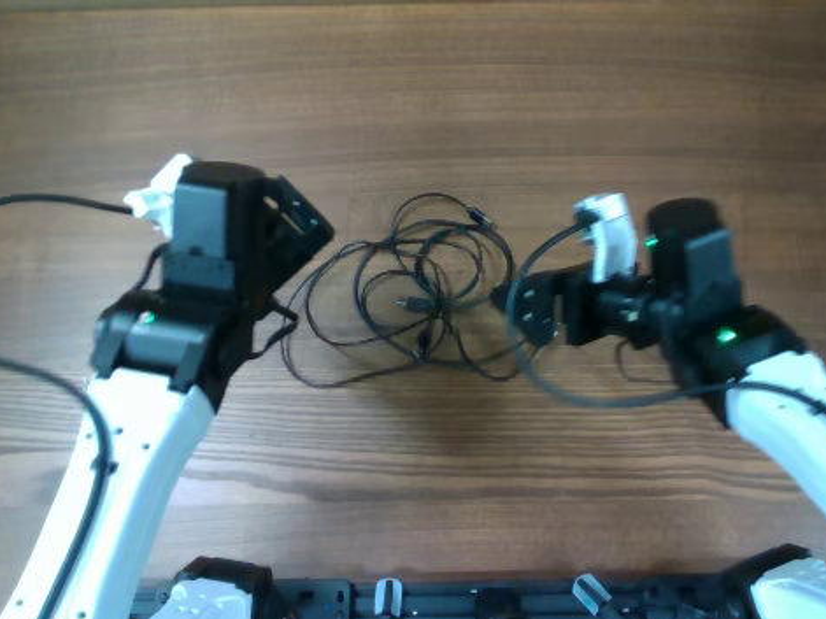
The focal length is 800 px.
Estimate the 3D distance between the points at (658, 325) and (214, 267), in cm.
36.0
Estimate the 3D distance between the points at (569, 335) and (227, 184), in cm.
32.7
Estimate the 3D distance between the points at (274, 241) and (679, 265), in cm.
32.7
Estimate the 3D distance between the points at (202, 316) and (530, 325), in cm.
30.9
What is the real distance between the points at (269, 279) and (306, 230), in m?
0.07
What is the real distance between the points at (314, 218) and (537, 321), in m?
0.21
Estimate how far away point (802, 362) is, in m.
0.56
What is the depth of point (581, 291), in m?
0.69
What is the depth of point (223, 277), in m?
0.54
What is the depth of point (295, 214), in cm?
67.3
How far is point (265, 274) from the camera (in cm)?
62.0
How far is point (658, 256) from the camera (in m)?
0.64
